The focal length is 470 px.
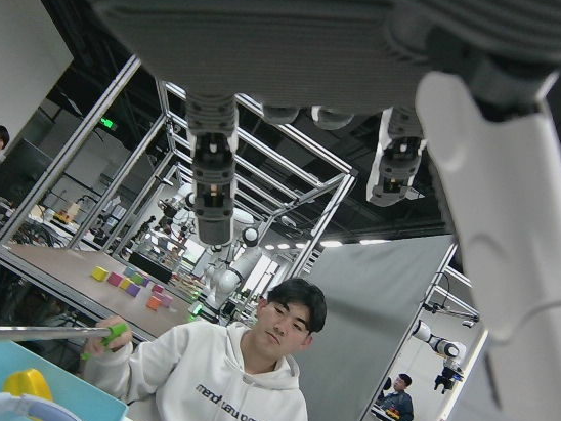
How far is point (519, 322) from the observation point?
0.225 ft

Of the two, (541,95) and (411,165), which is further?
(411,165)

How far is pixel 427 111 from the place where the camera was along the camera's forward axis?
8.1cm

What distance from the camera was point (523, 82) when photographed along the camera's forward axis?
7.0 cm

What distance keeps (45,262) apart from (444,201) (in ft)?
8.088

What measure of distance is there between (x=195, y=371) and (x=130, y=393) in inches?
7.20

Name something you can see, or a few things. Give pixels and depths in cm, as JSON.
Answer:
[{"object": "white hoodie", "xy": [229, 387], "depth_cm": 136.6}]

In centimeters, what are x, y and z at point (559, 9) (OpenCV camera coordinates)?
(3.8, -2.7, 6.3)

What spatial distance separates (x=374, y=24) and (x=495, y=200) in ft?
0.116

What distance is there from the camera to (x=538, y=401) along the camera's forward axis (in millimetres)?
65

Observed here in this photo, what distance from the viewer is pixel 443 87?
7.8 centimetres

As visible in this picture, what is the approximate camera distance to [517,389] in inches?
2.65

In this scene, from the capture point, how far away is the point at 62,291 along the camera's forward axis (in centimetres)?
202.8

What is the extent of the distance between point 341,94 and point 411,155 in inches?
4.16

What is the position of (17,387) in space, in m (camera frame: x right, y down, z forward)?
(-0.428, 0.289, 0.773)

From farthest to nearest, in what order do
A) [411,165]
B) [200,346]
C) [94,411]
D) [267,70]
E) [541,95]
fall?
[200,346], [94,411], [411,165], [267,70], [541,95]

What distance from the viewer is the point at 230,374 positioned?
54.81 inches

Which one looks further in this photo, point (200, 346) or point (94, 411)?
point (200, 346)
